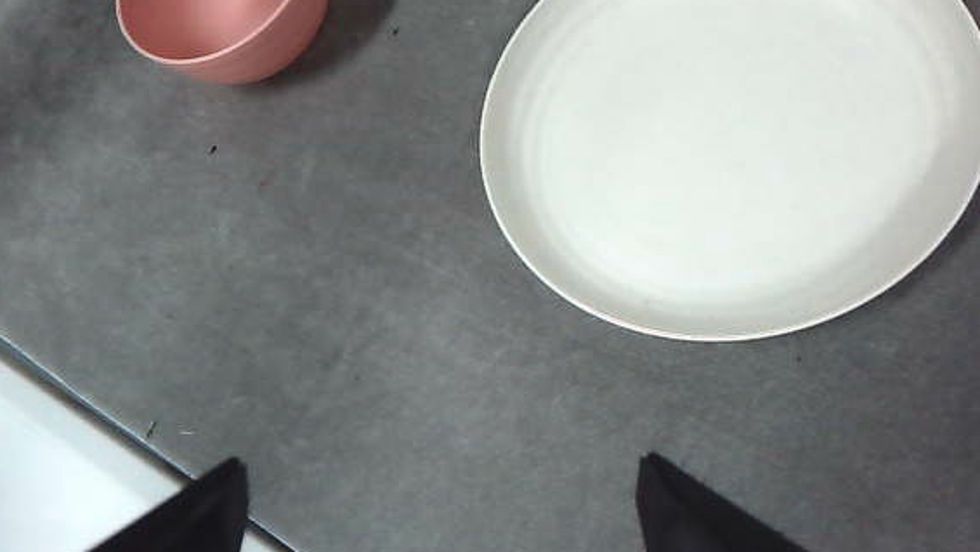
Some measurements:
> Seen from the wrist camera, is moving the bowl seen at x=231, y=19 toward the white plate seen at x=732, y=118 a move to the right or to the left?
Right
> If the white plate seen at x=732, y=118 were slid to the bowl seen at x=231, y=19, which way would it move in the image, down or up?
Up
